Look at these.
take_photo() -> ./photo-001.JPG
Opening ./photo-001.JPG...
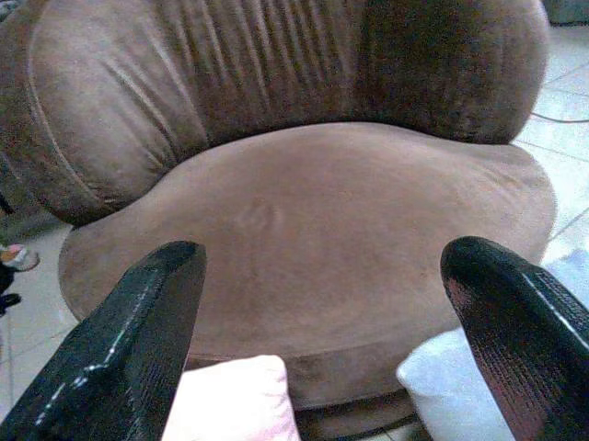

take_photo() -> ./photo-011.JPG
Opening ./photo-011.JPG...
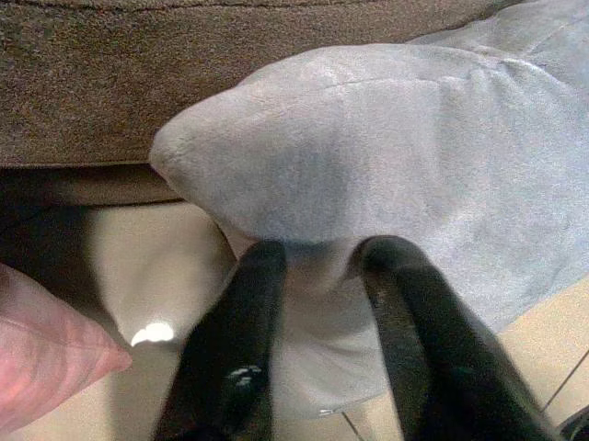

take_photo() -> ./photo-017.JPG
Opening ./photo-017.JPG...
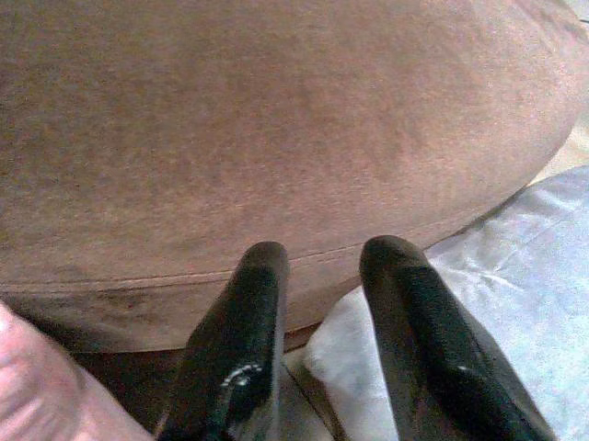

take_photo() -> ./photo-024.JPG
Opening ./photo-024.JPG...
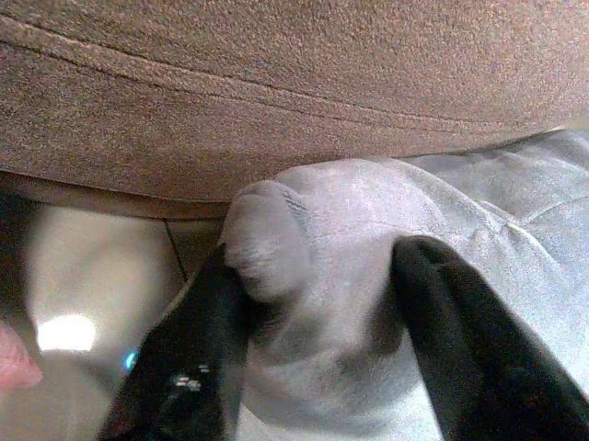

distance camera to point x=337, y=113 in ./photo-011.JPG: 3.6 in
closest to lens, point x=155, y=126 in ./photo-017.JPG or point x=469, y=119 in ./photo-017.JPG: point x=155, y=126 in ./photo-017.JPG
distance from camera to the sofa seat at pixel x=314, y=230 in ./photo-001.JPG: 18.5 in
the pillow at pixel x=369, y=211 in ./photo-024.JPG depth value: 4.0 in
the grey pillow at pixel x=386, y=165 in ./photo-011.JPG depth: 3.9 in
